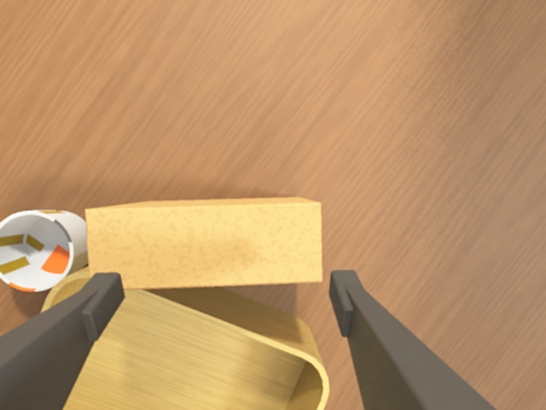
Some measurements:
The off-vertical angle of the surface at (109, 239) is 90°.
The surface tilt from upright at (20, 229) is 5°.
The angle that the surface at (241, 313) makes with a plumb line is 0°.
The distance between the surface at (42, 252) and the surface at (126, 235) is 3.8 in.
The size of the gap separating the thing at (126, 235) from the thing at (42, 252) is 1.2 in.
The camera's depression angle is 86°.
